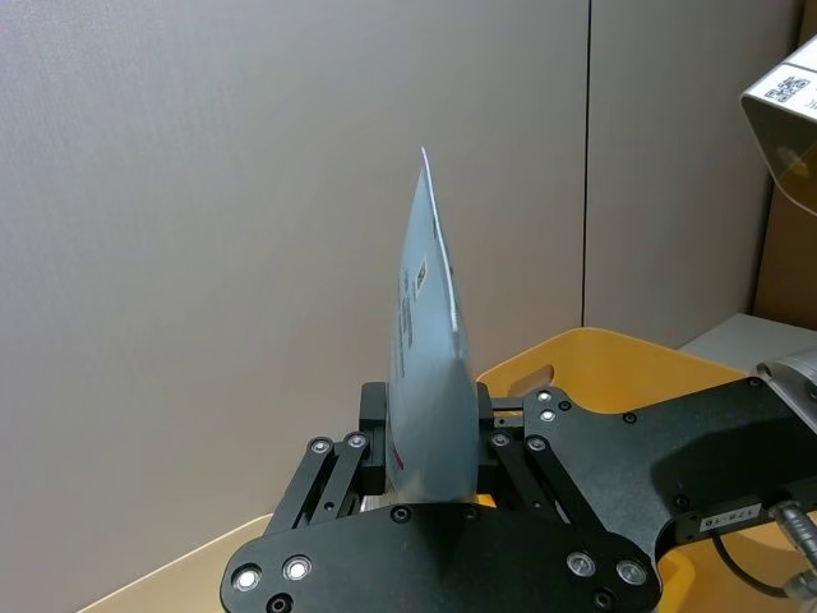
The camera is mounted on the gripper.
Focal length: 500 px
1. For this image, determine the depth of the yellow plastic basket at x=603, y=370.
Close to 0.601 m.
